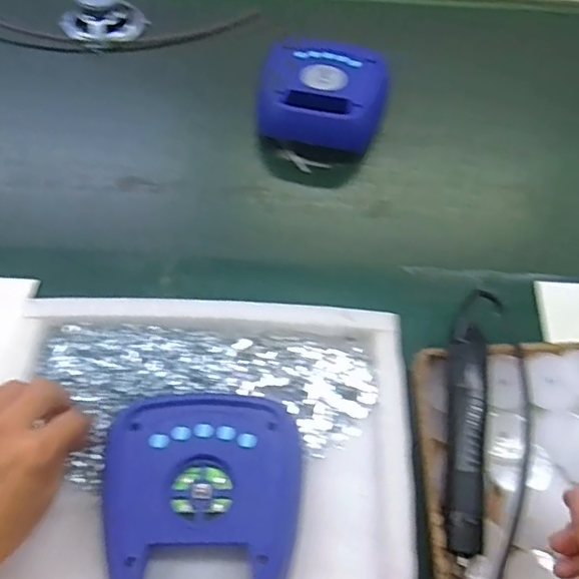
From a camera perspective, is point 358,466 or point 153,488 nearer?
point 153,488

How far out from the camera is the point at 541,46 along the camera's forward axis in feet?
2.773

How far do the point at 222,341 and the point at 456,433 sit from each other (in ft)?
0.748

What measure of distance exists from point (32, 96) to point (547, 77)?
0.730m

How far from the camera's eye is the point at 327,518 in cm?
46.8

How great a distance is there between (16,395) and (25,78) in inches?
19.87

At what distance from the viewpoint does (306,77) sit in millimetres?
685

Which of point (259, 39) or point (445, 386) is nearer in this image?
point (445, 386)

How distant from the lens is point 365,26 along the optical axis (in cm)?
84.9

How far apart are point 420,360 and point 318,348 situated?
3.78 inches

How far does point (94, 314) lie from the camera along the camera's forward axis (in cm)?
54.3

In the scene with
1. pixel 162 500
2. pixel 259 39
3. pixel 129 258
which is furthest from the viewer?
pixel 259 39

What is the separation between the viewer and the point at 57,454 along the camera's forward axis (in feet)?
1.355

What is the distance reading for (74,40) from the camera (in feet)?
2.548

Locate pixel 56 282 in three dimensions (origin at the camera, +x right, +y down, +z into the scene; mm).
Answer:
(-245, -7, 592)

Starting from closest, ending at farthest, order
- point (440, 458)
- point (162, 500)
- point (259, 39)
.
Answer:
point (162, 500)
point (440, 458)
point (259, 39)

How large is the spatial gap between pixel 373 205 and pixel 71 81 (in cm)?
44.1

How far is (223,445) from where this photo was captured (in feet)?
1.509

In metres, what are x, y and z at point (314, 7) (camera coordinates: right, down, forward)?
(0.036, -0.416, 0.832)

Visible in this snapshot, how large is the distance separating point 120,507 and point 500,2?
33.89 inches

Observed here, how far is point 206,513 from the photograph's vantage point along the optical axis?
1.447 feet

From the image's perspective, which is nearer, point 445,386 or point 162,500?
point 162,500

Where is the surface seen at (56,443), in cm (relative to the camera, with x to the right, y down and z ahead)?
(-17.0, 11.2, 41.1)
